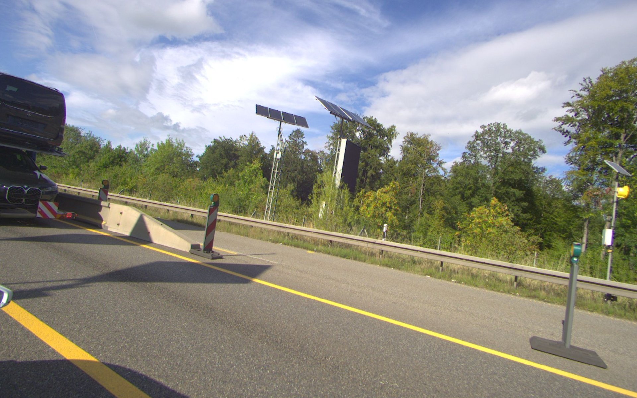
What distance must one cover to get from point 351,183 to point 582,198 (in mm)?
42968

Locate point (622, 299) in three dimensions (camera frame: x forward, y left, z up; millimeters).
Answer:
(9035, -8346, -2436)

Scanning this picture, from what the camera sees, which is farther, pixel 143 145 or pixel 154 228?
pixel 143 145

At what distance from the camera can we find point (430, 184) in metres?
58.4

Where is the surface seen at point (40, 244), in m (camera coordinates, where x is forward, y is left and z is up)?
(6.79, 5.79, -0.74)

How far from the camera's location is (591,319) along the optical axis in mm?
6807

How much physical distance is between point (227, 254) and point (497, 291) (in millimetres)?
7205

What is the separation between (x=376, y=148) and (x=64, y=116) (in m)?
63.4

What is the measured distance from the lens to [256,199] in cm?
2917

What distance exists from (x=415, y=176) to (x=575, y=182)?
22.3 m

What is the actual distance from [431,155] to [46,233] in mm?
59251

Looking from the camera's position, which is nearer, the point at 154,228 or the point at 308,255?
the point at 154,228

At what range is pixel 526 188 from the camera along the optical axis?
65.0m

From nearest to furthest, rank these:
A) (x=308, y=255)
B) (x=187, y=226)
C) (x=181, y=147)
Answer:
(x=308, y=255)
(x=187, y=226)
(x=181, y=147)

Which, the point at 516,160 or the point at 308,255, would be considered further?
the point at 516,160

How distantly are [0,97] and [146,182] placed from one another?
105 ft

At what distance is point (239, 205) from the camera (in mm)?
26968

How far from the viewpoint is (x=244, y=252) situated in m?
9.35

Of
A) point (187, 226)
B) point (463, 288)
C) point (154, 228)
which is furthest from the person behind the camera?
point (187, 226)

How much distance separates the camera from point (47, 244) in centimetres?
689

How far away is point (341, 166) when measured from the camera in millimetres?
13989

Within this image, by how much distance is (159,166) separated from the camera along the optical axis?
170 ft

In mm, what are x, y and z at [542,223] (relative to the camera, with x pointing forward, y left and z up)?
(64130, -43530, -2980)
